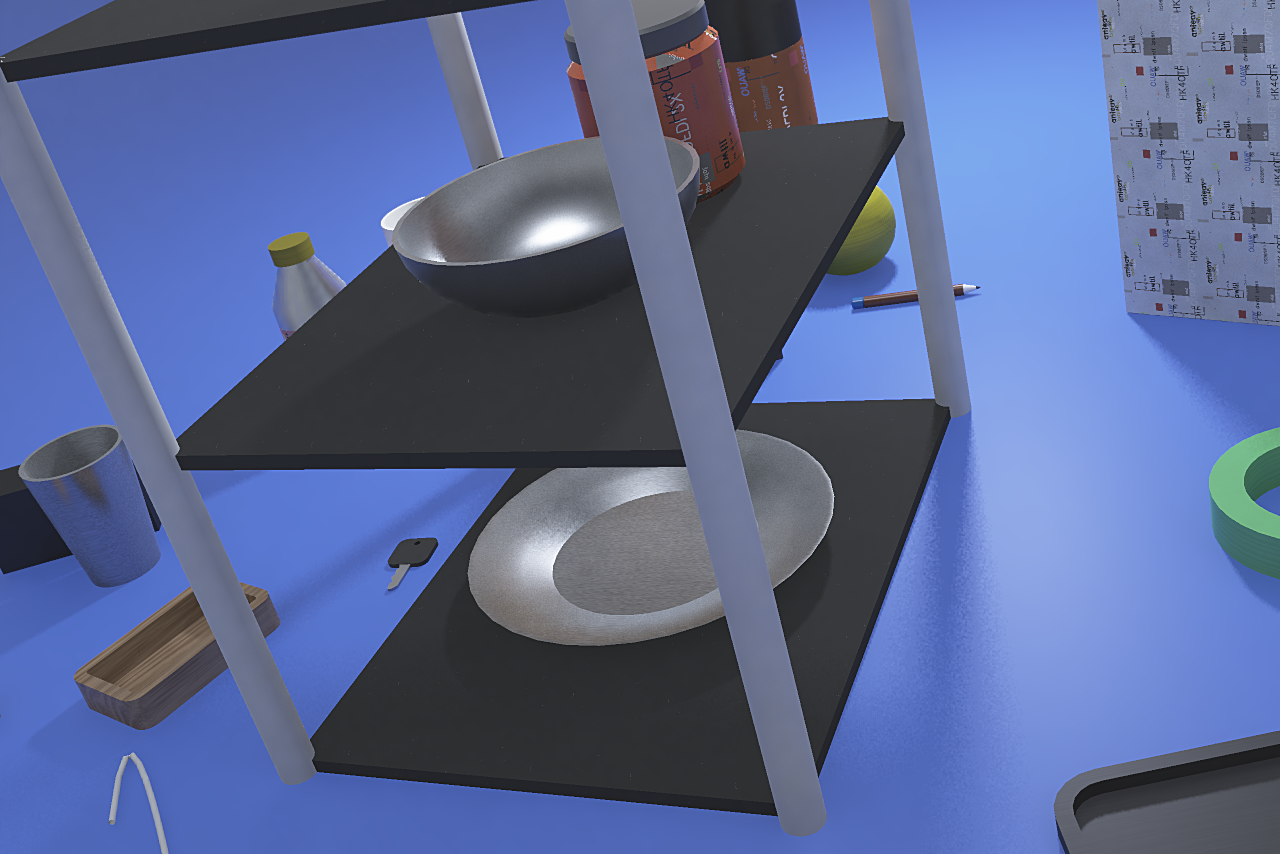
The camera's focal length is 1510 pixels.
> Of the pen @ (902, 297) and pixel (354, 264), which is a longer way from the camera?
pixel (354, 264)
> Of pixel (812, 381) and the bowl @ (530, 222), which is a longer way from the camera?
pixel (812, 381)
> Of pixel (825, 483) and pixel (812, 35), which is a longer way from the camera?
pixel (812, 35)
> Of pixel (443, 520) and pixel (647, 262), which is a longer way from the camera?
pixel (443, 520)
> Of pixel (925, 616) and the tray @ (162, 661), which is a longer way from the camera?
the tray @ (162, 661)
